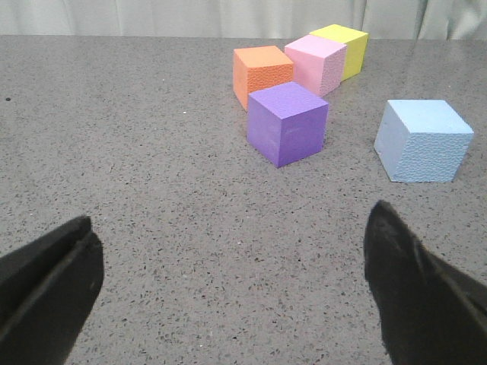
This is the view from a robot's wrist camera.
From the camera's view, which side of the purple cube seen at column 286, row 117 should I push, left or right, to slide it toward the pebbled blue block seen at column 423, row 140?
left
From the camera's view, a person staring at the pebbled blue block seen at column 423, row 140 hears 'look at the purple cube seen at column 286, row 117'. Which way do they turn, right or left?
left
